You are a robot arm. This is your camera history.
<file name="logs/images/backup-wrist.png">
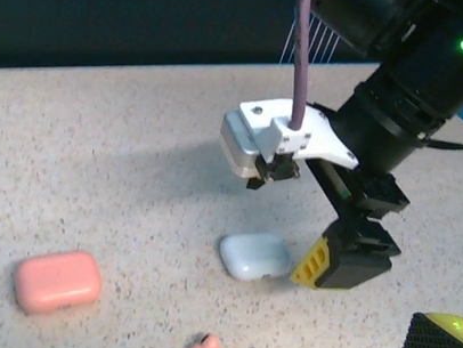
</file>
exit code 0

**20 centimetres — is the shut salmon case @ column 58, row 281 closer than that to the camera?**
no

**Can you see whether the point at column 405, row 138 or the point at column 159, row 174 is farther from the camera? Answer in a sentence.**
Between the point at column 405, row 138 and the point at column 159, row 174, the more distant from the lens is the point at column 159, row 174.

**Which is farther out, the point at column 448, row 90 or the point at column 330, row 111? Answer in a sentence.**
Of the point at column 448, row 90 and the point at column 330, row 111, the more remote from the camera is the point at column 330, row 111.

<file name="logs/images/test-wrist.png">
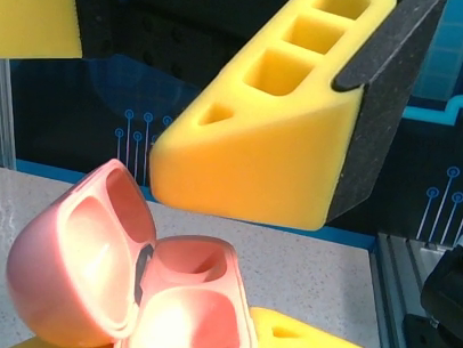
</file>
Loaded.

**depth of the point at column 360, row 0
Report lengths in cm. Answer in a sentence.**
The camera sees the point at column 360, row 0 at a depth of 9.4 centimetres.

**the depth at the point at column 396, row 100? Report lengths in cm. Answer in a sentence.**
The range from the camera to the point at column 396, row 100 is 9.7 centimetres.

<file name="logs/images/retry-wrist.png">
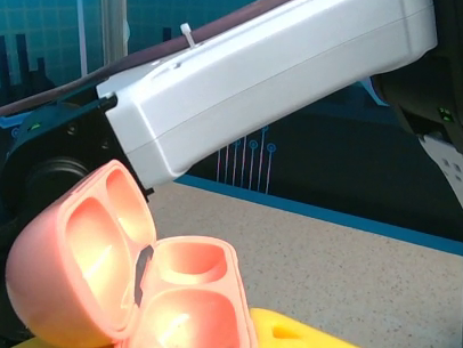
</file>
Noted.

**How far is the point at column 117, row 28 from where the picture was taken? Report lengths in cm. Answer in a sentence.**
The depth of the point at column 117, row 28 is 90.8 centimetres.

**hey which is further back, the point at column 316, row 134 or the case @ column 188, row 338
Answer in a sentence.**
Seen from the camera, of the point at column 316, row 134 and the case @ column 188, row 338 the further one is the point at column 316, row 134.

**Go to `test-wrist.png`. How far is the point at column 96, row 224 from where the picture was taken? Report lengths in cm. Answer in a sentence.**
Relative to the camera, the point at column 96, row 224 sits at a depth of 7.4 centimetres.

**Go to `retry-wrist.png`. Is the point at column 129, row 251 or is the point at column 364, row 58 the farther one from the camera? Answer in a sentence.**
Comparing how far the point at column 129, row 251 and the point at column 364, row 58 are from the camera, the farther is the point at column 364, row 58.

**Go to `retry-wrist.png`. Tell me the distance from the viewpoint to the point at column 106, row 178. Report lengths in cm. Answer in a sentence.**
The z-distance from the camera to the point at column 106, row 178 is 8.8 centimetres.

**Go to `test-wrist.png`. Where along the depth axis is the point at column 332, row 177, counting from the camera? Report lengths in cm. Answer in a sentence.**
Along the camera's viewing axis, the point at column 332, row 177 is 8.8 centimetres out.

